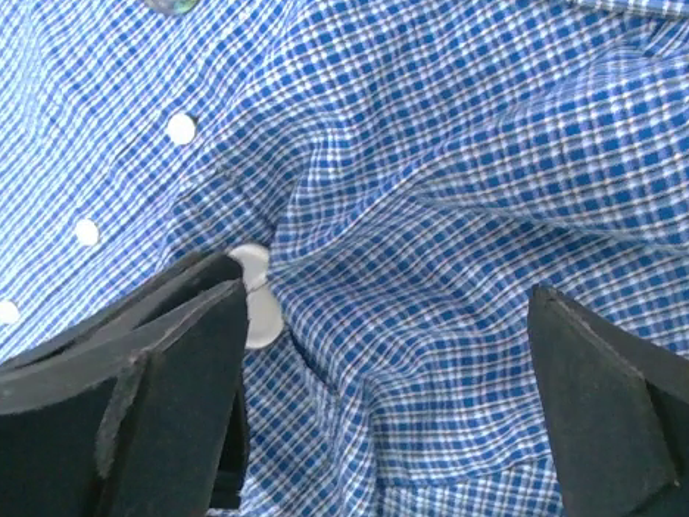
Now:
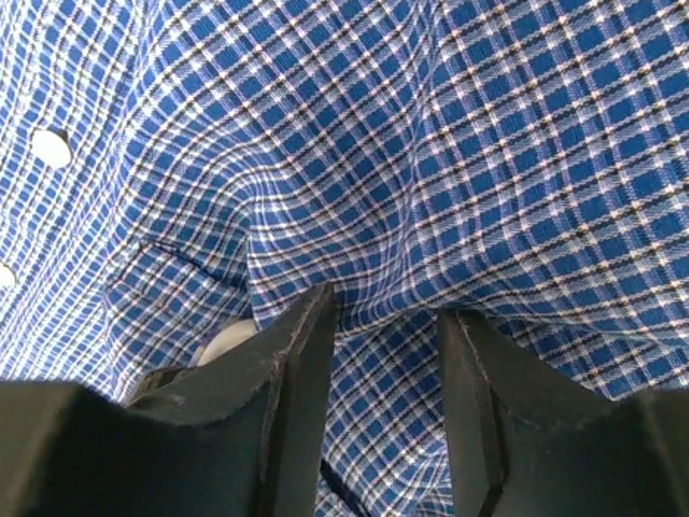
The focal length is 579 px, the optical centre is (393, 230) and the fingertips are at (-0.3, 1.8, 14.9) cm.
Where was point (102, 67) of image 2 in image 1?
[246, 72]
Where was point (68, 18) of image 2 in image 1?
[236, 38]
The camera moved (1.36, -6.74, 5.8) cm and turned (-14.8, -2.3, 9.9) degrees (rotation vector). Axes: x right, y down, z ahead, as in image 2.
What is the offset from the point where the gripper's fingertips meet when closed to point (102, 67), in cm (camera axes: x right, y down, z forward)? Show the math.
In image 1: (246, 72)
Lens distortion: small
Corrected for the turn = (246, 72) rotated by (14.8, 2.3, -9.9) degrees = (215, -71)
Shift in y = -71 - 67 = -138 px
Pixels from centre = -71 - 230 = -301 px
Depth = (focal length * move down - pixels from centre * move ahead) / shift = (579 * (-6.74) - (-301) * 5.8) / (-138) = (-3902.46 - (-1745.8)) / (-138) = -2156.66 / (-138) = 15.6 cm
Right of the camera = (x - centre x) * depth / focal length = (102 - 393) * 15.6 / 579 = -7.8 cm
Down from the camera = (y - centre y) * depth / focal length = (67 - 230) * 15.6 / 579 = -4.4 cm
Offset = (right, down, depth) - fingertips = (-7.8, -4.4, 15.6) - (-0.3, 1.8, 14.9) = (-7.5, -6.2, 0.7) cm
Between the fingers? no
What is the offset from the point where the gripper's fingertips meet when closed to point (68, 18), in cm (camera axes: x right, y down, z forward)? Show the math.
In image 1: (236, 38)
Lens distortion: small
Corrected for the turn = (236, 38) rotated by (14.8, 2.3, -9.9) degrees = (195, -110)
Shift in y = -110 - 18 = -128 px
Pixels from centre = -110 - 230 = -340 px
Depth = (focal length * move down - pixels from centre * move ahead) / shift = (579 * (-6.74) - (-340) * 5.8) / (-128) = (-3902.46 - (-1972)) / (-128) = -1930.46 / (-128) = 15.1 cm
Right of the camera = (x - centre x) * depth / focal length = (68 - 393) * 15.1 / 579 = -8.5 cm
Down from the camera = (y - centre y) * depth / focal length = (18 - 230) * 15.1 / 579 = -5.5 cm
Offset = (right, down, depth) - fingertips = (-8.5, -5.5, 15.1) - (-0.3, 1.8, 14.9) = (-8.2, -7.3, 0.2) cm
Between the fingers? no
